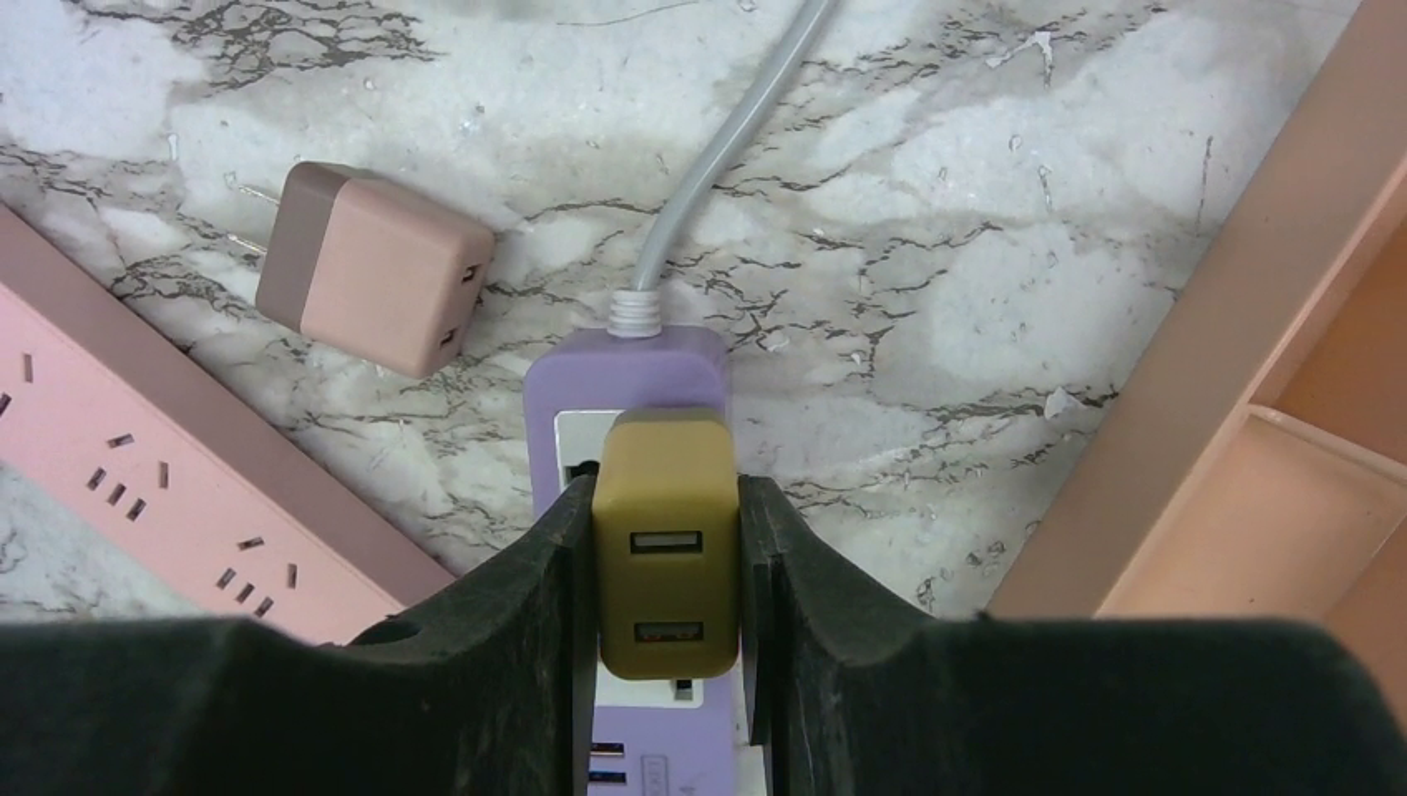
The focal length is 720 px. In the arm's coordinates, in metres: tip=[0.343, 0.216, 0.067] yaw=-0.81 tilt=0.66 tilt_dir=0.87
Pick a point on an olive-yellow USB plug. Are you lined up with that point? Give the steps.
Olive-yellow USB plug: pixel (666, 481)
Going straight down, the gripper lands at: (675, 491)
Offset right in the picture ≈ 0.001 m
Offset up in the picture ≈ 0.010 m
Picture right, in the arm's axes = (cos(yaw), sin(yaw)) = (cos(-0.81), sin(-0.81)) = (0.689, -0.724)
Picture up, in the arm's axes = (-sin(yaw), cos(yaw)) = (0.724, 0.689)
Move = offset right · picture right + offset up · picture up = 0.001 · (0.689, -0.724) + 0.010 · (0.724, 0.689) = (0.008, 0.006) m
Target = tip + move = (0.343, 0.216) + (0.008, 0.006) = (0.351, 0.222) m
Distance to move = √(0.008² + 0.006²) = 0.010 m
Lined up (within 0.02 m)? 0.010 < 0.02, so yes
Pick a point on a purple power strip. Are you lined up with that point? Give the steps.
Purple power strip: pixel (603, 373)
Going straight down, the gripper lands at: (675, 491)
Offset right in the picture ≈ -0.019 m
Offset up in the picture ≈ 0.021 m
Picture right, in the arm's axes = (cos(yaw), sin(yaw)) = (cos(-0.81), sin(-0.81)) = (0.689, -0.724)
Picture up, in the arm's axes = (-sin(yaw), cos(yaw)) = (0.724, 0.689)
Move = offset right · picture right + offset up · picture up = -0.019 · (0.689, -0.724) + 0.021 · (0.724, 0.689) = (0.002, 0.028) m
Target = tip + move = (0.343, 0.216) + (0.002, 0.028) = (0.345, 0.244) m
Distance to move = √(0.002² + 0.028²) = 0.028 m
Lined up (within 0.02 m)? 0.028 ≥ 0.02, so no
